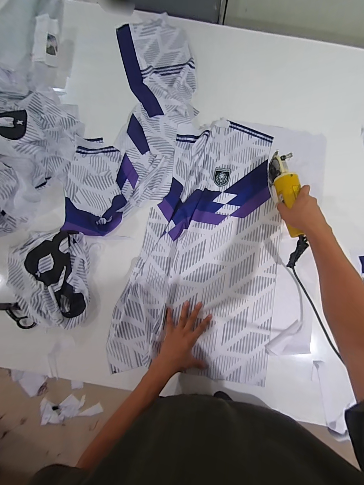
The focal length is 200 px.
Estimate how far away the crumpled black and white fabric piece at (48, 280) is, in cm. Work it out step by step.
Endpoints: (63, 231), (64, 328)
Real size ≈ 26.5 cm
Apparent size = √((64 - 63)² + (328 - 231)²) = 97 px
Depth = focal length · real size / apparent size = 200 · 26.5 / 97 = 54.6 cm
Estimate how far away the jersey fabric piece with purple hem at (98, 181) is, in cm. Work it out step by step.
Endpoints: (98, 139), (93, 236)
Real size ≈ 28.8 cm
Apparent size = √((98 - 93)² + (236 - 139)²) = 97 px
Depth = focal length · real size / apparent size = 200 · 28.8 / 97 = 59.4 cm
